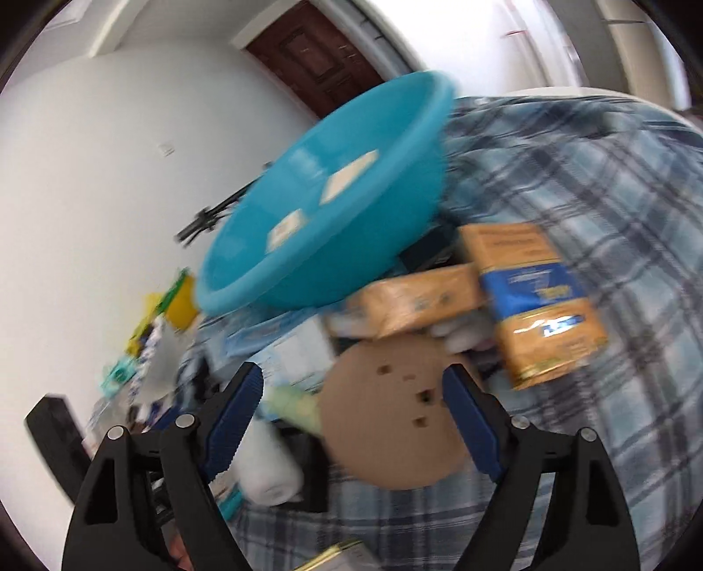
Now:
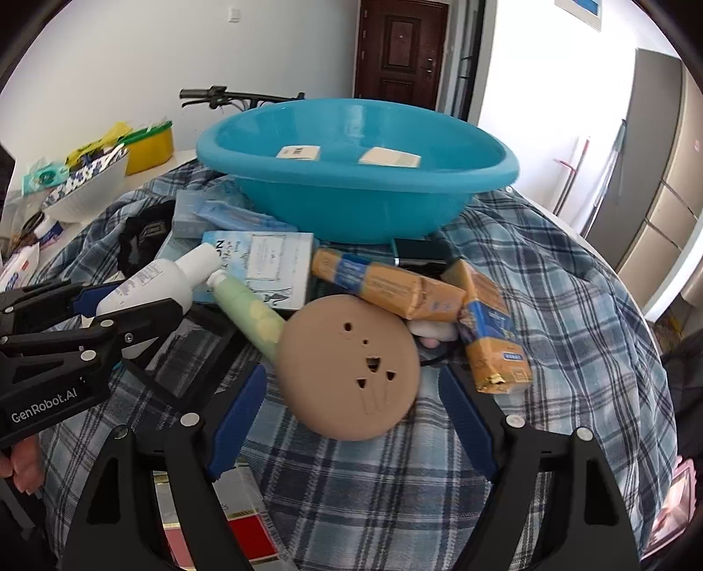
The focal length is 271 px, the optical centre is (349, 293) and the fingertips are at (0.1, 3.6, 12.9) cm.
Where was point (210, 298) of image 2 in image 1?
[274, 415]
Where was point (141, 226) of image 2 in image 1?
[203, 382]
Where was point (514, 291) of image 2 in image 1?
[549, 213]
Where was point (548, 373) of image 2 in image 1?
[638, 289]
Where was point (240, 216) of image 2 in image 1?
[263, 331]
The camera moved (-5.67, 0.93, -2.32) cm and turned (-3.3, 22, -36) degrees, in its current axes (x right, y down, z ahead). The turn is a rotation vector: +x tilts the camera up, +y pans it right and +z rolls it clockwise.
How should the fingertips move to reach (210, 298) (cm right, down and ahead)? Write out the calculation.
Same point in image 1: (274, 415)
Lens distortion: large, but it mostly cancels out here
Without the rotation = (274, 415) rotated by (3.3, -22, 36) degrees = (77, 307)
Disparity in x = 77 - 210 = -133 px
Pixels from centre = 77 - 349 = -272 px
Depth = (focal length * move right - pixels from centre * move ahead) / disparity = (271 * (-5.67) - (-272) * (-2.32)) / (-133) = (-1536.57 - 631.04) / (-133) = -2167.61 / (-133) = 16.3 cm
Right of the camera: about -9.2 cm
Down from the camera: about 0.3 cm
From the fingertips = (right, down, depth) - fingertips = (-9.2, 0.3, 16.3) - (0.1, 3.6, 12.9) = (-9.3, -3.3, 3.4) cm
Between the fingers? no
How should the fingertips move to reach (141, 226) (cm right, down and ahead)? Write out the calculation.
Same point in image 1: (203, 382)
Lens distortion: too large to triangulate
Depth by eye: about 18.7 cm
Right of the camera: about -19.0 cm
Down from the camera: about -6.0 cm
From the fingertips = (right, down, depth) - fingertips = (-19.0, -6.0, 18.7) - (0.1, 3.6, 12.9) = (-19.1, -9.6, 5.8) cm
Between the fingers? no
